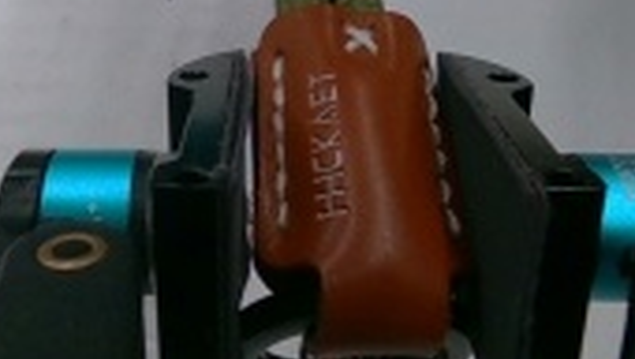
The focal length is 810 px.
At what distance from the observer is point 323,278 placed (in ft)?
0.271

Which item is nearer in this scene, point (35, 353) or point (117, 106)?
point (35, 353)

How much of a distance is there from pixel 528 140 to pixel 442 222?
13 mm

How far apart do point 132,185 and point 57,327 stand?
0.022 meters

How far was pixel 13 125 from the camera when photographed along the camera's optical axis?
246mm

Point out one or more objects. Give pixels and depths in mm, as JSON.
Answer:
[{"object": "tan-orange leather sleeve", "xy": [352, 170], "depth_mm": 87}]

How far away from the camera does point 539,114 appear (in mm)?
252

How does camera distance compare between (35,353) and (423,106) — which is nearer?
(35,353)

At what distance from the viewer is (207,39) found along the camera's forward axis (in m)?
0.261

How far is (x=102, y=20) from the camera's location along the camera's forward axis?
0.262 metres

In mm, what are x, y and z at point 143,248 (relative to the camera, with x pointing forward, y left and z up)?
(79, 17, -7)

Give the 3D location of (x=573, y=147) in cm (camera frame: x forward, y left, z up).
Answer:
(24.7, -7.5, 1.0)

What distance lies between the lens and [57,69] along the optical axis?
0.254 metres

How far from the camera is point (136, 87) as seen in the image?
0.252 m

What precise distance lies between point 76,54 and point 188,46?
37 millimetres

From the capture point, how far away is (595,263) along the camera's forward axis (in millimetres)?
74

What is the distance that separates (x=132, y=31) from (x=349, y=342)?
199 mm
